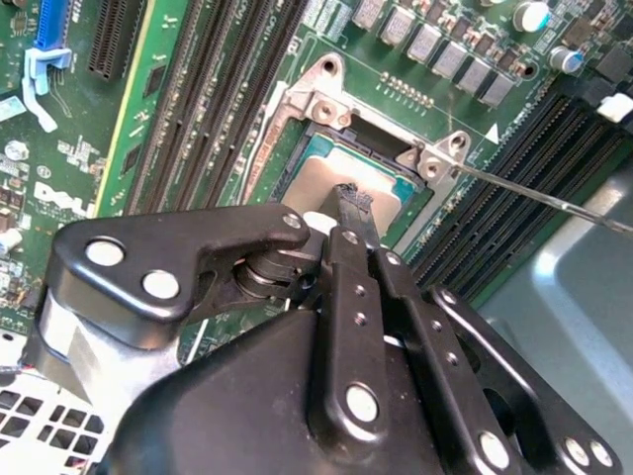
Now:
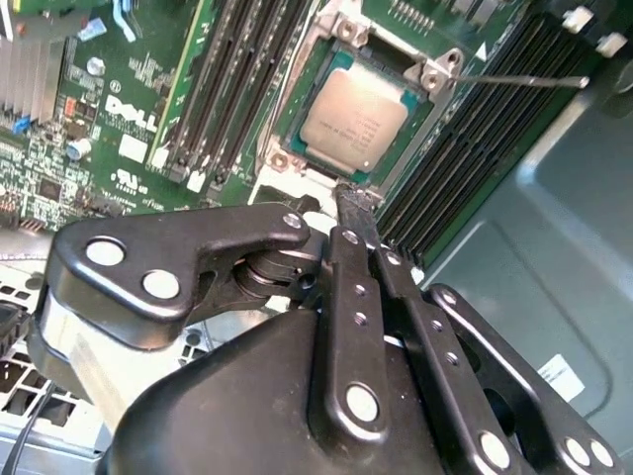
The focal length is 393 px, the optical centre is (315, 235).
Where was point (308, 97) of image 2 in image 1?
[279, 185]
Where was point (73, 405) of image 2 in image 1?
out of view
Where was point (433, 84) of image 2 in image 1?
[433, 173]
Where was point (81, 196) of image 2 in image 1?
[16, 287]
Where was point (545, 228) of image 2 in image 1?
[572, 355]
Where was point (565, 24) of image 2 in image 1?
[601, 110]
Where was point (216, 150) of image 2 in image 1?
hidden
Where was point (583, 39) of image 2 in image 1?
[623, 128]
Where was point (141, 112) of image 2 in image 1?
[78, 200]
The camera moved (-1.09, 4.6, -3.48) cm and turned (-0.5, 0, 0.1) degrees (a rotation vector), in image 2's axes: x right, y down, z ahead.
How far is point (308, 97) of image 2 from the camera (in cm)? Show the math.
Match in image 1: (279, 185)
Lens distortion: small
With the camera's turn undone = (279, 185) rotated by (0.5, 0, -0.1) degrees = (279, 182)
Parallax in y = 182 − 97 = 85 px
Pixels from centre = 182 − 235 = -53 px
Depth = (focal length × move down − pixels from centre × move ahead) / parallax = (393 × 4.6 − (-53) × (-3.48)) / 85 = (1807.8 − 184.44) / 85 = 1623.36 / 85 = 19.1 cm
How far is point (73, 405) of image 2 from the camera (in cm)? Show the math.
Match in image 1: out of view, so can't triangulate
Depth ≈ 22.4 cm
